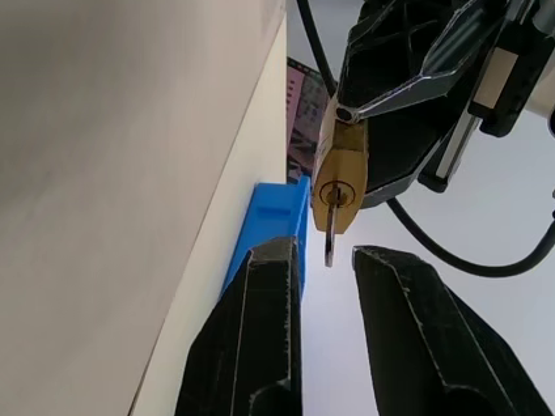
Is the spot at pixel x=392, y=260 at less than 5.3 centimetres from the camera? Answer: No
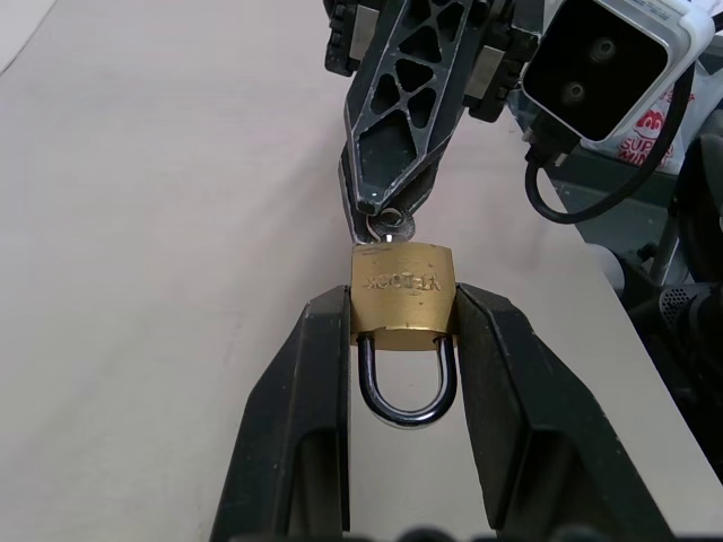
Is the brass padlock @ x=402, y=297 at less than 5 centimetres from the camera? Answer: No
